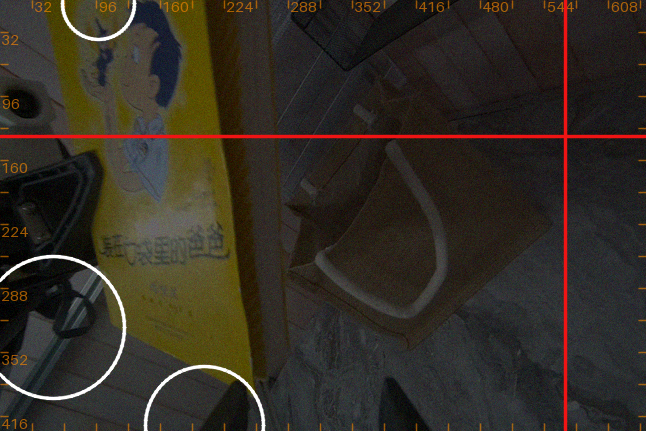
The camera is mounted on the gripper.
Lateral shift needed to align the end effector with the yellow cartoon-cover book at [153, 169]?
left by 85 millimetres
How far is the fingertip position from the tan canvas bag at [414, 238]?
304 millimetres
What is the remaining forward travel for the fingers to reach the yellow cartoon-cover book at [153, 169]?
87 millimetres
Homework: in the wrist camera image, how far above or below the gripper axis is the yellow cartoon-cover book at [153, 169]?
up by 43 millimetres
